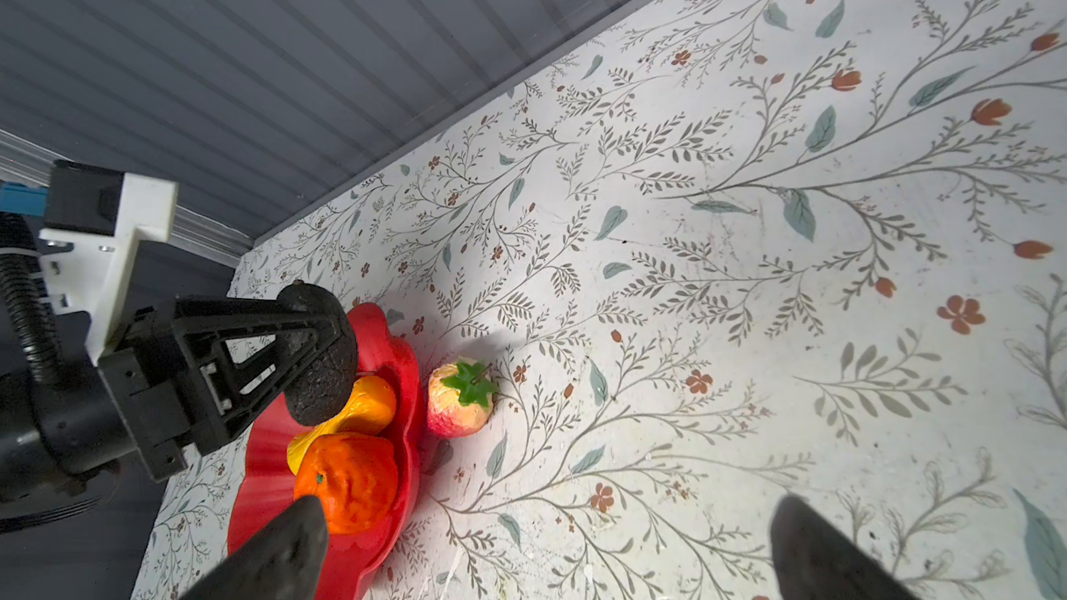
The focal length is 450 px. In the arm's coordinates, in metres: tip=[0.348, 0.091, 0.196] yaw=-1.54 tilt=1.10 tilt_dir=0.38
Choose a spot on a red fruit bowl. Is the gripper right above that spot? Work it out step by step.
Red fruit bowl: at (398, 358)
Going straight down, the gripper lands at: (748, 533)
Gap right in the image ≈ -0.252 m
Gap up in the image ≈ 0.128 m
Image right, in the arm's axes = (cos(yaw), sin(yaw)) = (cos(-1.54), sin(-1.54)) = (0.031, -1.000)
Image up, in the arm's axes = (-sin(yaw), cos(yaw)) = (1.000, 0.031)
Move = gap right × image right + gap up × image up = -0.252 × (0.031, -1.000) + 0.128 × (1.000, 0.031) = (0.120, 0.256) m
Target = tip + move = (0.348, 0.091) + (0.120, 0.256) = (0.468, 0.347) m
Length of the move = √(0.120² + 0.256²) = 0.283 m
Lined up (within 0.02 m)? 0.283 ≥ 0.02, so no
